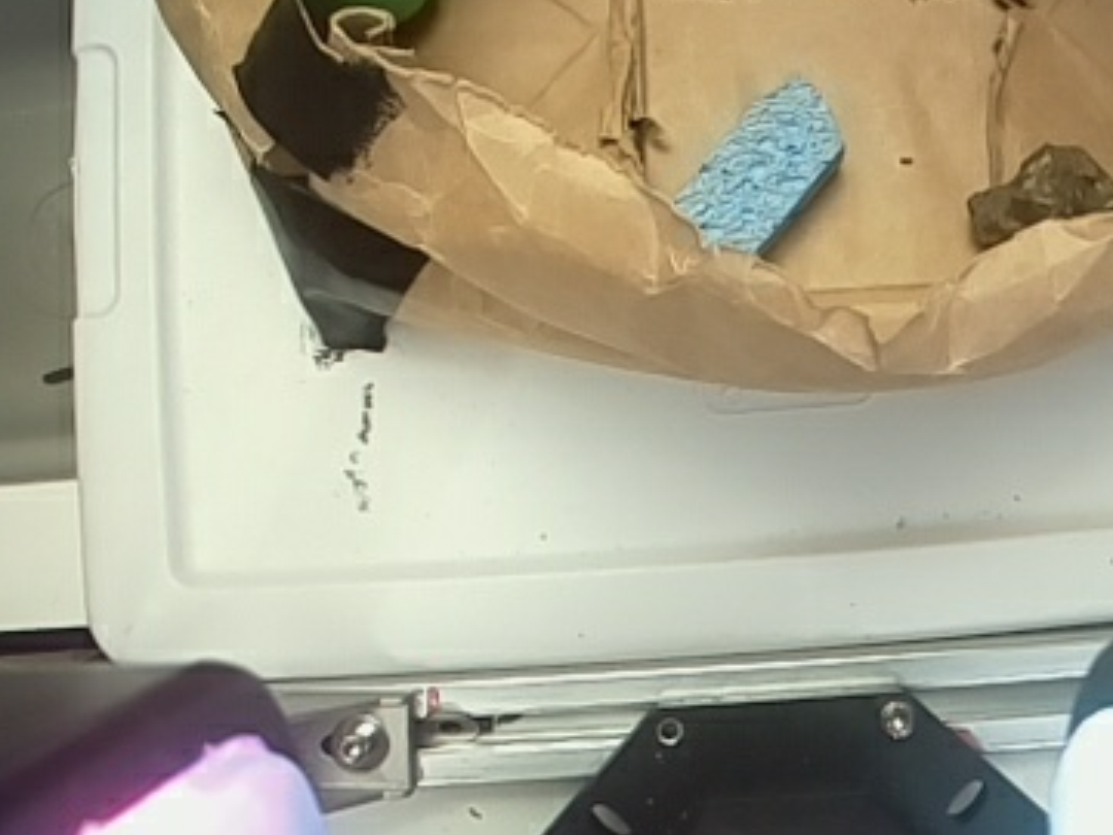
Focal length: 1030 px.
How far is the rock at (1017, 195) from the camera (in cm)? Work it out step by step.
Real size: about 3.7 cm
Opposite edges: (968, 210), (1102, 170)
Size in pixels = sqrt((1102 - 968)^2 + (210 - 170)^2) = 140 px
Distance = focal length * real size / size in pixels = 1030 * 3.7 / 140 = 27.2 cm
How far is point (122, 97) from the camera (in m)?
0.311
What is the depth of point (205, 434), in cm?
29.9
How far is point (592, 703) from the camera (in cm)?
28.8
